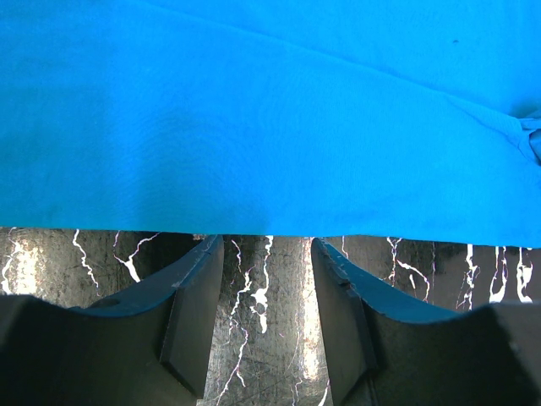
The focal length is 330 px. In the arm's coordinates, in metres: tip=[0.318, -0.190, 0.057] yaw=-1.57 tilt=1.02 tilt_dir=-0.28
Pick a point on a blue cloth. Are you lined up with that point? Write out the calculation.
Blue cloth: at (293, 117)
Going straight down, the gripper lands at: (235, 245)
Error right in the picture ≈ 0.034 m
Error up in the picture ≈ 0.079 m
Picture right, in the arm's axes = (cos(yaw), sin(yaw)) = (cos(-1.57), sin(-1.57)) = (0.001, -1.000)
Picture up, in the arm's axes = (-sin(yaw), cos(yaw)) = (1.000, 0.001)
Move = error right · picture right + error up · picture up = 0.034 · (0.001, -1.000) + 0.079 · (1.000, 0.001) = (0.079, -0.034) m
Goal = tip + move = (0.318, -0.190) + (0.079, -0.034) = (0.397, -0.224) m
Length of the move = √(0.079² + (-0.034)²) = 0.086 m
Lined up (within 0.02 m)? 0.086 ≥ 0.02, so no
